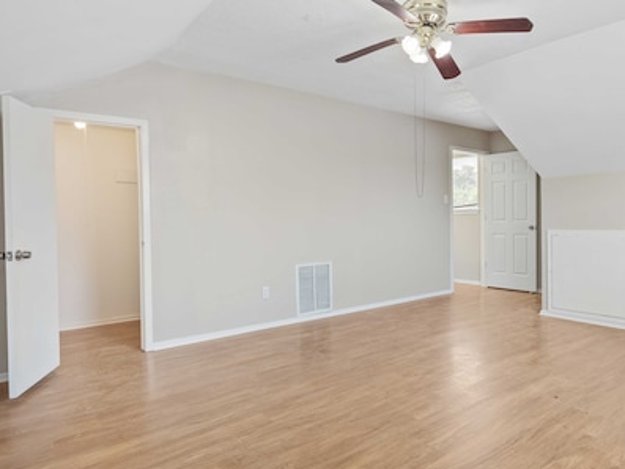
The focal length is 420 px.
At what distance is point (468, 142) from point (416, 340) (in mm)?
3620

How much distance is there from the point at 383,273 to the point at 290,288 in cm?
132

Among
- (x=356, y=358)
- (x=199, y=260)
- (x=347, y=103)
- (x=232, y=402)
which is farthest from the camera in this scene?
(x=347, y=103)

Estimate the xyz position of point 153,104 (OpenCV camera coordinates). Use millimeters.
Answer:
(-1363, -1166, 4024)

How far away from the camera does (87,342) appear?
14.9 ft

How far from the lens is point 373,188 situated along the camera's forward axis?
5300mm

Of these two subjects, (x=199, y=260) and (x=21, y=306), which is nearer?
(x=21, y=306)

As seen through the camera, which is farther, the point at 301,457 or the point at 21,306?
the point at 21,306

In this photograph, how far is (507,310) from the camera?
4.81 m

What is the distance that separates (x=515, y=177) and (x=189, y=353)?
481 centimetres

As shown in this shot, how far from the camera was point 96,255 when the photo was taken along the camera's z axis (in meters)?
5.27

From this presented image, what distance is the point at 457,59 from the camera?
11.1 ft

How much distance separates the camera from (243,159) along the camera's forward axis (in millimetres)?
4442

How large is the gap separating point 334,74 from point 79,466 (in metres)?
3.42

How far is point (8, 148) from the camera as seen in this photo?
310 centimetres

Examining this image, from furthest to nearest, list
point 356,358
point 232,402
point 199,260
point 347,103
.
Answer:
point 347,103 → point 199,260 → point 356,358 → point 232,402

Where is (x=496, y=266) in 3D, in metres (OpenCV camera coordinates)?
(2.87, 0.51, 6.21)

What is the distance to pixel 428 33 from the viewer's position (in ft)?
7.90

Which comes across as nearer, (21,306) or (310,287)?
(21,306)

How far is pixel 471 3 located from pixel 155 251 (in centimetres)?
325

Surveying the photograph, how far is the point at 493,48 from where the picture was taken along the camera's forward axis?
3.09 metres

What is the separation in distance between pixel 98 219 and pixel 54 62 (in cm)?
266

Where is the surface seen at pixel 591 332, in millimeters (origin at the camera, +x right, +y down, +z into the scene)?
(2722, 970, 3777)
